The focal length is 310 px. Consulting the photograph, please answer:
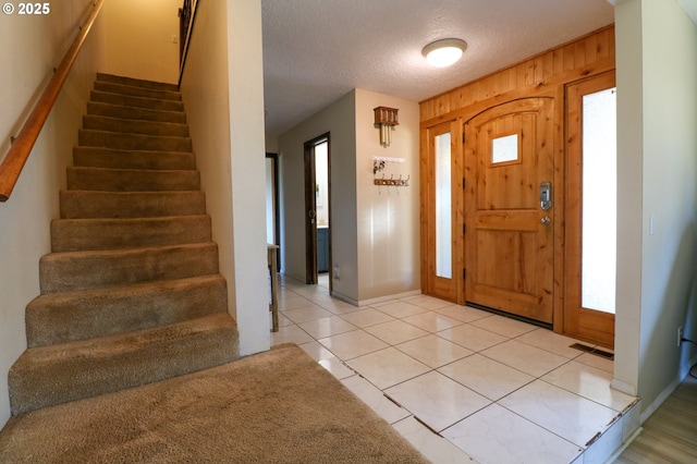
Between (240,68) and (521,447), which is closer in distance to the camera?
(521,447)

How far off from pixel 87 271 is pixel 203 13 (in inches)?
84.4

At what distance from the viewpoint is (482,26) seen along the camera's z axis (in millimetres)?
2287

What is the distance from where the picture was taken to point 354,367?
2.03m

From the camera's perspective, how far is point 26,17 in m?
1.60

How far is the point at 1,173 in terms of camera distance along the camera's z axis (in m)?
1.12

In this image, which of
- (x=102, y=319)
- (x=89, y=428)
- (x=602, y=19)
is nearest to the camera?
(x=89, y=428)

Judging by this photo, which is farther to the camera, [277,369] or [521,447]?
[277,369]

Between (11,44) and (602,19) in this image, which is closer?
(11,44)

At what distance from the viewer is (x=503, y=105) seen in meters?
2.98

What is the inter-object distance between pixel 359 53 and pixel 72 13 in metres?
2.39

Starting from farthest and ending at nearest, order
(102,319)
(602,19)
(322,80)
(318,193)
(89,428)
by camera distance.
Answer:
1. (318,193)
2. (322,80)
3. (602,19)
4. (102,319)
5. (89,428)

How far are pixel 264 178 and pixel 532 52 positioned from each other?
2.56 m

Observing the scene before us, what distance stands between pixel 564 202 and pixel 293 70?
267 cm

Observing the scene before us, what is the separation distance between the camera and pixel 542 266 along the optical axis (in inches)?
108

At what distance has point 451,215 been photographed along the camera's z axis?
3.56 m

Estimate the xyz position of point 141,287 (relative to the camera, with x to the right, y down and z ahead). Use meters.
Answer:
(-1.24, 0.33, 1.85)

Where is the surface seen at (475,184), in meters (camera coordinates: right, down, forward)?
(1.35, -0.50, 3.28)

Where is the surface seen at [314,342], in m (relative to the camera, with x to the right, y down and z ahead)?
(-0.27, 0.87, 2.44)

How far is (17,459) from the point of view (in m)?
1.08

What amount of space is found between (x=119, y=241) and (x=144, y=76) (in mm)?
3849

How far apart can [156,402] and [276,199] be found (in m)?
4.27

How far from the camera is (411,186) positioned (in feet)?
12.6
